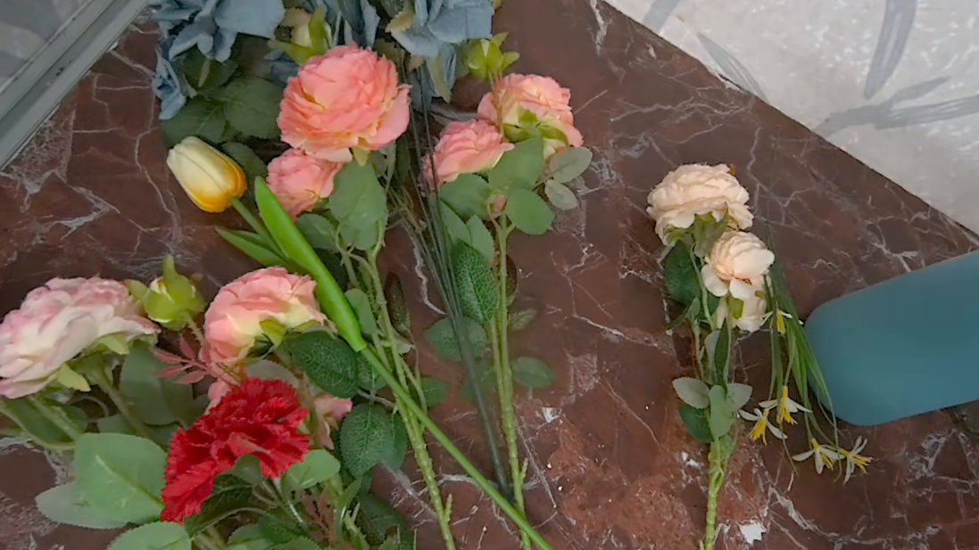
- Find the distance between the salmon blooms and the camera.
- 31.7 centimeters
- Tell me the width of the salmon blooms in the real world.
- 6.7 centimeters
